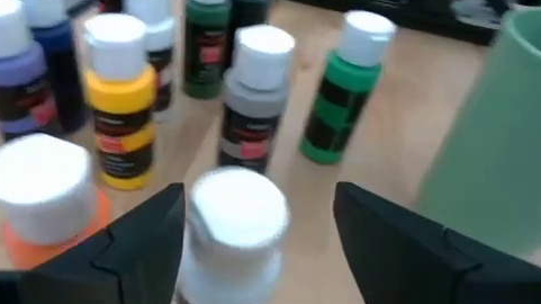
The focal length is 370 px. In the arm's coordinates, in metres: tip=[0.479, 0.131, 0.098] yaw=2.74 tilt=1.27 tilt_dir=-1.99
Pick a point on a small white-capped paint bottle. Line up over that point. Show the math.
Small white-capped paint bottle: at (230, 240)
Where the gripper would land: (259, 197)
Gap right in the picture ≈ -0.009 m
Gap up in the picture ≈ -0.017 m
Picture right, in the arm's axes = (cos(yaw), sin(yaw)) = (cos(2.74), sin(2.74)) = (-0.920, 0.391)
Picture up, in the arm's axes = (-sin(yaw), cos(yaw)) = (-0.391, -0.920)
Move = gap right * picture right + gap up * picture up = -0.009 * (-0.920, 0.391) + (-0.017) * (-0.391, -0.920) = (0.015, 0.012) m
Goal = tip + move = (0.479, 0.131) + (0.015, 0.012) = (0.494, 0.143) m
Length of the move = sqrt(0.015^2 + 0.012^2) = 0.019 m
Lined up already (within 0.02 m)? 0.019 < 0.02, so yes
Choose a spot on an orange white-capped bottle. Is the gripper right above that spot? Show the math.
Orange white-capped bottle: at (42, 195)
Where the gripper would land: (259, 197)
Gap right in the picture ≈ -0.059 m
Gap up in the picture ≈ -0.009 m
Picture right, in the arm's axes = (cos(yaw), sin(yaw)) = (cos(2.74), sin(2.74)) = (-0.920, 0.391)
Picture up, in the arm's axes = (-sin(yaw), cos(yaw)) = (-0.391, -0.920)
Move = gap right * picture right + gap up * picture up = -0.059 * (-0.920, 0.391) + (-0.009) * (-0.391, -0.920) = (0.058, -0.015) m
Goal = tip + move = (0.479, 0.131) + (0.058, -0.015) = (0.537, 0.116) m
Length of the move = sqrt(0.058^2 + (-0.015)^2) = 0.060 m
Lined up (within 0.02 m)? 0.060 >= 0.02, so no
